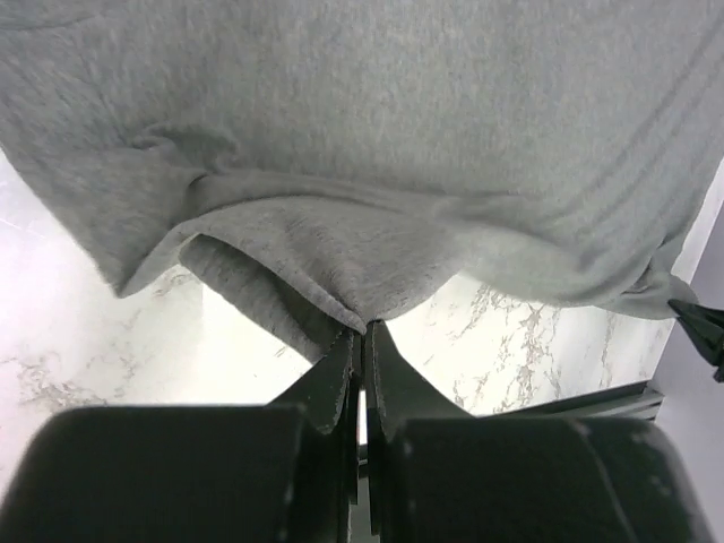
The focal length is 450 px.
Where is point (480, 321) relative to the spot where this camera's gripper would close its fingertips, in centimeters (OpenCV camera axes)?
(10.8, 2.8, 27.4)

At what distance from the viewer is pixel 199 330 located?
0.913ft

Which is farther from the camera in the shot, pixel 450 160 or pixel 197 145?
pixel 450 160

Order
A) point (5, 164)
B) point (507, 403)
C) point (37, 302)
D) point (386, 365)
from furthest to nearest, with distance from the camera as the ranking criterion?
point (507, 403), point (37, 302), point (5, 164), point (386, 365)

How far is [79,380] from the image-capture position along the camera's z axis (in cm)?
25.0

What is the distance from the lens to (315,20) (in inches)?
10.03

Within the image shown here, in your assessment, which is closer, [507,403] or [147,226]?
[147,226]

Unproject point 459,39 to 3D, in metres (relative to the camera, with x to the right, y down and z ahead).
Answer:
(0.064, -0.164, 0.308)

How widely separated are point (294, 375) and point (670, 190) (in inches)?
19.83

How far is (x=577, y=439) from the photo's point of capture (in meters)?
0.032

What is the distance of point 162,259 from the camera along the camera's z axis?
227 millimetres

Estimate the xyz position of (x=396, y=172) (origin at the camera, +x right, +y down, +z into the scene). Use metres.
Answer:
(0.020, -0.072, 0.317)

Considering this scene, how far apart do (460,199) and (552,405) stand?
1.121ft

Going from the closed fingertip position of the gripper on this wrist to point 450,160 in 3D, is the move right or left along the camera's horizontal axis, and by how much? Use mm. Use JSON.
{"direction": "right", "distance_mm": 65}

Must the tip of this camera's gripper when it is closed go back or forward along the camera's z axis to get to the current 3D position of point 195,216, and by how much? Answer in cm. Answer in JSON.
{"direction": "forward", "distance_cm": 8.7}

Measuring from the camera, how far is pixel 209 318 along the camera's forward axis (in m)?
0.279

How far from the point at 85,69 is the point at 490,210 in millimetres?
289

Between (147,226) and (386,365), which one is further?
(147,226)

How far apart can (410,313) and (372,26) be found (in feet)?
0.701

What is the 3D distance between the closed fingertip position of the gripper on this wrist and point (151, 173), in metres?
0.147

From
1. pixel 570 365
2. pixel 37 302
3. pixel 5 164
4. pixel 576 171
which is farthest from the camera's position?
pixel 570 365

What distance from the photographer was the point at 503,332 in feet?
1.474

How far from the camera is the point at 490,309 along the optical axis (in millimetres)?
425

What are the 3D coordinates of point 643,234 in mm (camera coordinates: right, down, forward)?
(324, -45, 518)

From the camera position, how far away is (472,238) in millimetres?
357

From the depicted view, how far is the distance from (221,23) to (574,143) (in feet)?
1.064

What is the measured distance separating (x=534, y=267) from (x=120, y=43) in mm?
362
